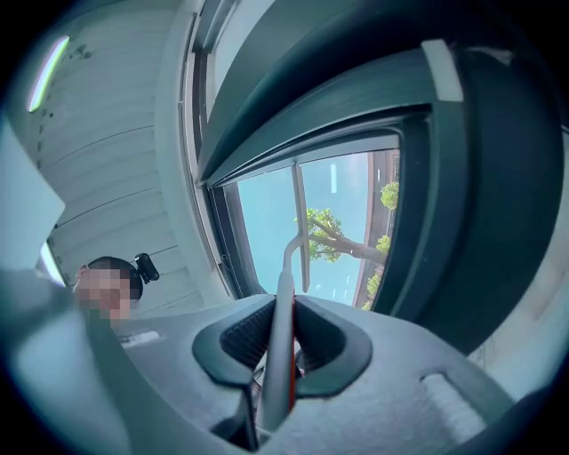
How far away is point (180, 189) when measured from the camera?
104.2 centimetres

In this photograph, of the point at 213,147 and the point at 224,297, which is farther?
the point at 224,297

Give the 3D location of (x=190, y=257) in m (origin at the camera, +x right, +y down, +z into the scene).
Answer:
(-1.038, 0.310, 1.280)

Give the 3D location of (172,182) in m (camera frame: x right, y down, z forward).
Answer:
(-1.062, -0.438, 1.014)

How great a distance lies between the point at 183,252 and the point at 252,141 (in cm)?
159.9

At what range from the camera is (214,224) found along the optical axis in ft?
2.091

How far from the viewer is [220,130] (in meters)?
0.156

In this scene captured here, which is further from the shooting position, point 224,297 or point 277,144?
point 224,297

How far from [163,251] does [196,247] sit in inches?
18.82

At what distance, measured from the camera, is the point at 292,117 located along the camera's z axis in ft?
0.290

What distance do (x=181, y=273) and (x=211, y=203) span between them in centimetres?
139.0

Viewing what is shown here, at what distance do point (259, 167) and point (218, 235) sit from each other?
0.560 m

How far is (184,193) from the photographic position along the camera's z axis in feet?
3.467

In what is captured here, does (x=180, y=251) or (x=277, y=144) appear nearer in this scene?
(x=277, y=144)

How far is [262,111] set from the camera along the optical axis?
10.2cm

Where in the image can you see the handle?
(277, 355)

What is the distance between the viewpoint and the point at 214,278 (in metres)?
1.191

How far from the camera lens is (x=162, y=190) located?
1.035 metres
